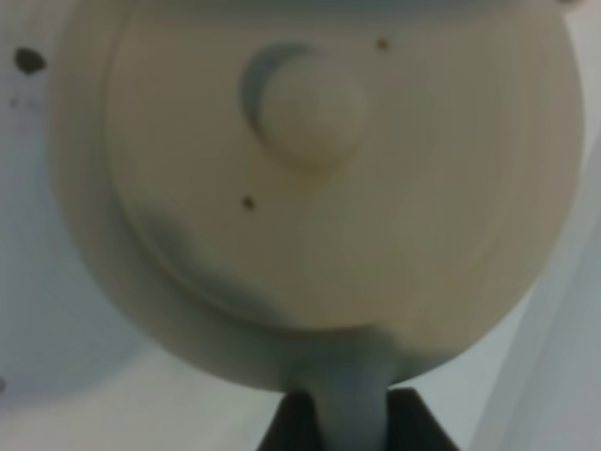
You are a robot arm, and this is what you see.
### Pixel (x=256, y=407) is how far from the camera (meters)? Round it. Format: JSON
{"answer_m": 0.28}

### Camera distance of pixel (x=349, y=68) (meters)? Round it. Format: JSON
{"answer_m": 0.15}

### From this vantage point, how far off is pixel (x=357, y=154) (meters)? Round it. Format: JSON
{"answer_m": 0.14}

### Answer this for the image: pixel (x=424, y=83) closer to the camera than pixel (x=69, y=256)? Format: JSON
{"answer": true}

